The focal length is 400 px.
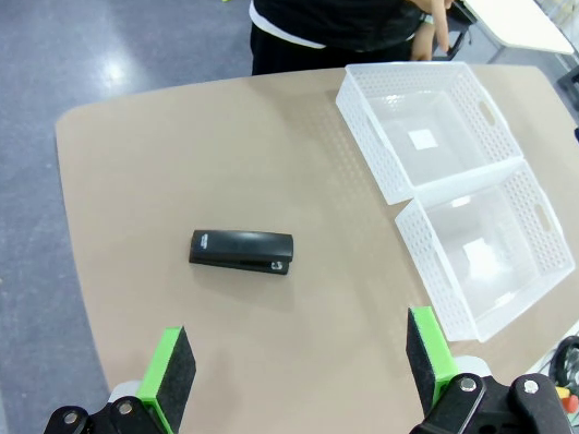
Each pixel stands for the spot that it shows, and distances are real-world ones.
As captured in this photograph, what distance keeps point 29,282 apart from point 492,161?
4.581ft

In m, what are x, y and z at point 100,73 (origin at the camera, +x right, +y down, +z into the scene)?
(-0.845, -0.650, 1.569)

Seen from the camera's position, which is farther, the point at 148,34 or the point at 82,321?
the point at 148,34

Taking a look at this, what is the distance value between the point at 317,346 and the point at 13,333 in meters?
1.158

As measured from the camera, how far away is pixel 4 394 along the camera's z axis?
97.1cm

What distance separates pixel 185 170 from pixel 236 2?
186.8cm

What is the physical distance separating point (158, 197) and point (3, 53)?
1756mm

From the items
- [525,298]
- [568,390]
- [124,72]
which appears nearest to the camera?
[525,298]

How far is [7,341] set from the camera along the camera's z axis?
1044mm

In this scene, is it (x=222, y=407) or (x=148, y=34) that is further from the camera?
(x=148, y=34)

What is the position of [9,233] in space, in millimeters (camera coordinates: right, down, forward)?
(-1013, 63, 1185)

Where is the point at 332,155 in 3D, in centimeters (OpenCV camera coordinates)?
(6.3, -9.0, 57.4)

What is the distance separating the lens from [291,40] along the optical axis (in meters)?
0.771

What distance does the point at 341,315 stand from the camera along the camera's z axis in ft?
1.580

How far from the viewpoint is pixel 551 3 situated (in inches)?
117.22

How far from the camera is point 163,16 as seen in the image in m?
1.804

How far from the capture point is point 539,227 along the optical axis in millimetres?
604

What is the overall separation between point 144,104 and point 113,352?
0.336 meters

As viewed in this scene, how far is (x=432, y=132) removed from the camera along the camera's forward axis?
659 millimetres

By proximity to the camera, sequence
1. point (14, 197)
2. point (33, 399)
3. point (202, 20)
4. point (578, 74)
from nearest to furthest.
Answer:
point (33, 399) < point (14, 197) < point (202, 20) < point (578, 74)

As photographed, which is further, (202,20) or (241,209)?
(202,20)

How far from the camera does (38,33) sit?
1.561m

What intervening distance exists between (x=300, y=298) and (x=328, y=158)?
0.691 ft
